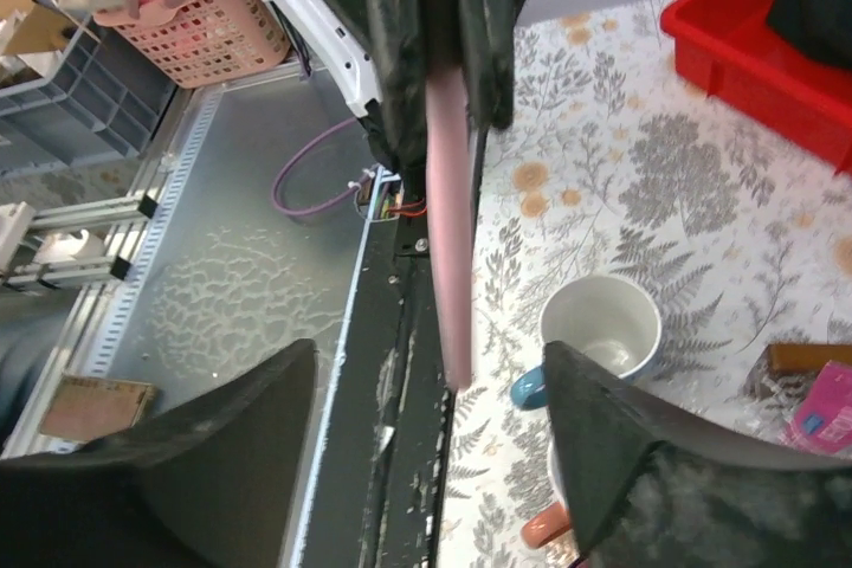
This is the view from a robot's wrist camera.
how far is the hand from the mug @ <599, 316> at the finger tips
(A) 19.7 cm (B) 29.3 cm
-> B
